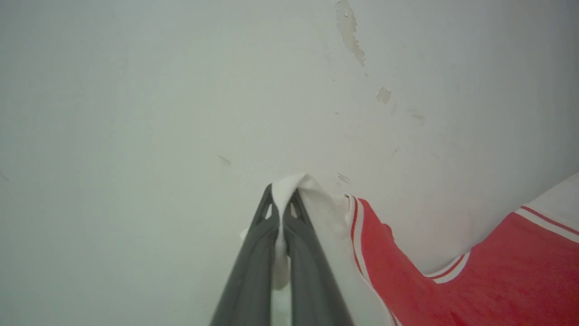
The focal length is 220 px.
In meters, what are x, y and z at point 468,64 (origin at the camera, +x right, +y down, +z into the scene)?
(0.243, -0.124, 0.292)

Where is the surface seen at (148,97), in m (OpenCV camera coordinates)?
(-0.129, -0.055, 0.204)

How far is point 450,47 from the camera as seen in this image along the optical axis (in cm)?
29.0

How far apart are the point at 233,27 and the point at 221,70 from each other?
0.165ft

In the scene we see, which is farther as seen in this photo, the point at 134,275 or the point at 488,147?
the point at 488,147

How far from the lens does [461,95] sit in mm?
287

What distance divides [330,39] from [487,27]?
237mm

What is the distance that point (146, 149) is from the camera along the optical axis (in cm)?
20.4

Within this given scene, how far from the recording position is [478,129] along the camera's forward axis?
28.2 centimetres

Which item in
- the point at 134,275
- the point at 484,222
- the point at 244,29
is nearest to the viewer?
the point at 134,275

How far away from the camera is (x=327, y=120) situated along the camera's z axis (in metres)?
0.26

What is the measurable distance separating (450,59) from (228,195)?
1.075 feet

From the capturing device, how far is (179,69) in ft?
0.71

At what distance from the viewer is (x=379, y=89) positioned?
0.891 ft

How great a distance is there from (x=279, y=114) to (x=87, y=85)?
17.6 centimetres

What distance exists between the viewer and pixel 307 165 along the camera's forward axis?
0.25m

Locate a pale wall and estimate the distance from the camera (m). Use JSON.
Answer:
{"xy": [181, 91], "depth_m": 0.218}

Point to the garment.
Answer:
[497, 271]
